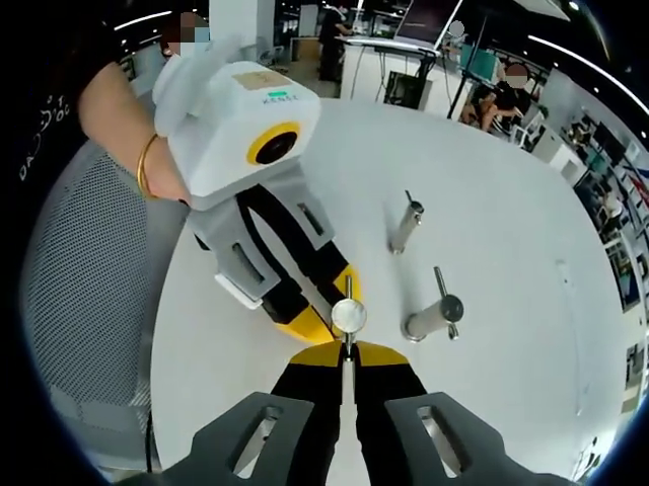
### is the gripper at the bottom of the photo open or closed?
it's closed, with its yellow tips together around a metal piece.

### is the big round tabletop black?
no, it's white.

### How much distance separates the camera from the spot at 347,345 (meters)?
about 0.110 m

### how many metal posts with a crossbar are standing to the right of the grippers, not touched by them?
two

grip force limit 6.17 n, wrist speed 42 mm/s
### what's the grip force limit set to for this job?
the grip force limit is 6.17 n.

